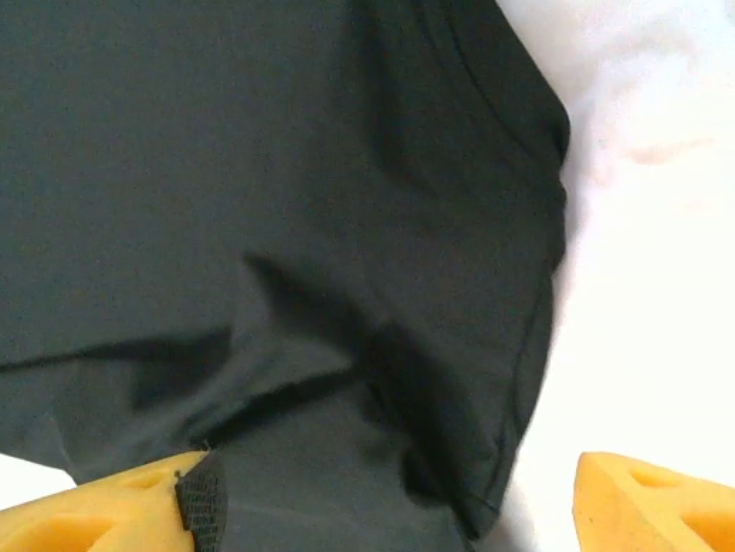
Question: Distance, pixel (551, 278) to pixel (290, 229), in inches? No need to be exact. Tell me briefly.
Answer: The distance of pixel (551, 278) from pixel (290, 229) is about 4 inches.

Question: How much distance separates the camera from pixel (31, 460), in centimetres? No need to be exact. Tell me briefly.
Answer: Measured from the camera, pixel (31, 460) is 28 centimetres away.

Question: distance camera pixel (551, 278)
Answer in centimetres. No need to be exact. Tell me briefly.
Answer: The estimated depth of pixel (551, 278) from the camera is 16 centimetres.

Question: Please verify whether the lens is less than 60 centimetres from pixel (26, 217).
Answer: Yes

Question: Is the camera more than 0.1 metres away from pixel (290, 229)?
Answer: Yes

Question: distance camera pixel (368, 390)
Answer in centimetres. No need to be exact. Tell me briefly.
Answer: The depth of pixel (368, 390) is 19 centimetres.

